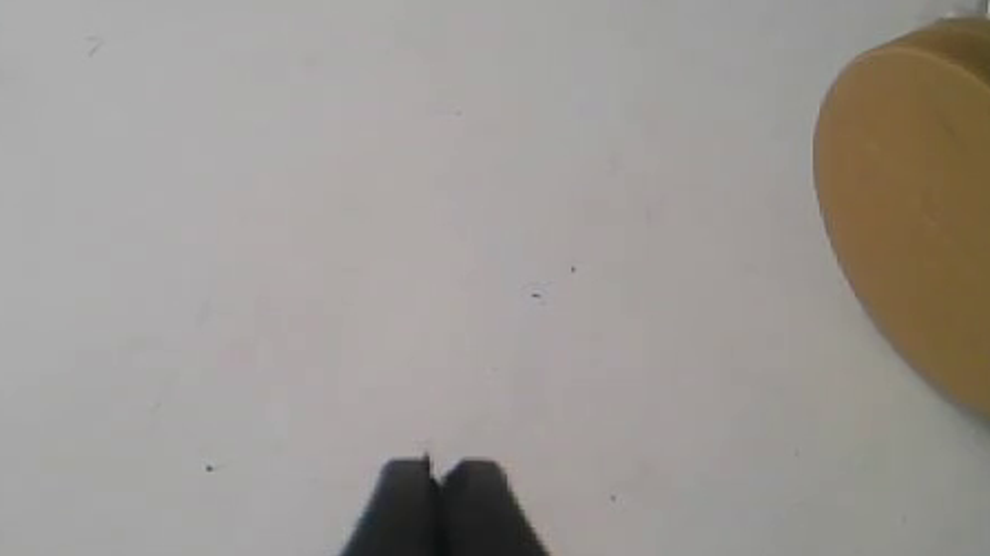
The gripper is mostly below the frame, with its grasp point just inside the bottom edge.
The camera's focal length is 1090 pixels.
How far does the hand need to go straight ahead to be even with the lid at <973, 153> (cm)? Reply in plain English.
The lid at <973, 153>: 11.7 centimetres.
Is the lid at <973, 153> to your left, gripper-wise? Return a boolean.
False
